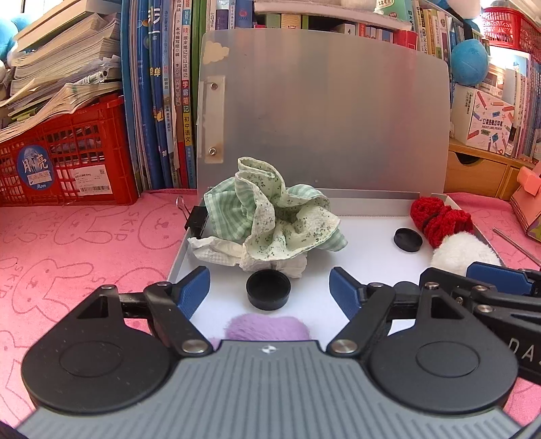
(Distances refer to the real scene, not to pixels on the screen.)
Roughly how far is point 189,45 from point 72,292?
287 mm

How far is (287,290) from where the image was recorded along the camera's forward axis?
0.180 metres

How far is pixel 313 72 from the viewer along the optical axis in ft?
0.815

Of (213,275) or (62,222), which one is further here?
(62,222)

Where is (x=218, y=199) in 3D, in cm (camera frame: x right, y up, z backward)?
(-4.1, 1.0, -20.0)

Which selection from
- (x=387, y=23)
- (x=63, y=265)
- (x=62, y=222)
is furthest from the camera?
(x=62, y=222)

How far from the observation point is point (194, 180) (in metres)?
0.313

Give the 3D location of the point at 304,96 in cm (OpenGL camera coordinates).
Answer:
(3.8, 12.7, -25.6)

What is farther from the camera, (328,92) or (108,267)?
(328,92)

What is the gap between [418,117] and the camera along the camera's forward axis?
0.844 ft

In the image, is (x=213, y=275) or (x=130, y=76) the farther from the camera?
(x=130, y=76)

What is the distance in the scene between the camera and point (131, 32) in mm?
198

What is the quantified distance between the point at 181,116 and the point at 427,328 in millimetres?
298

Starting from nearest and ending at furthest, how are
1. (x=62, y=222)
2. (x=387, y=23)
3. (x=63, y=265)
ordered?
(x=63, y=265) → (x=387, y=23) → (x=62, y=222)

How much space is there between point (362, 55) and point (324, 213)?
19.8cm

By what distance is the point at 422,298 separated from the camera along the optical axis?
82 mm

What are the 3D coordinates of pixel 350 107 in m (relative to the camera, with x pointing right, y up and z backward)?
(0.091, 0.118, -0.259)

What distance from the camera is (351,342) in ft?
0.199

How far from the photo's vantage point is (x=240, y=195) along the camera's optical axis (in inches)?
7.12

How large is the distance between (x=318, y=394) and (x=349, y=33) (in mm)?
348

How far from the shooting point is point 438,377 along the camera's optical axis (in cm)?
4.0

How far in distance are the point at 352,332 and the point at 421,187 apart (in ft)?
0.915

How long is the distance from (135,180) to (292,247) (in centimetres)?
23.1
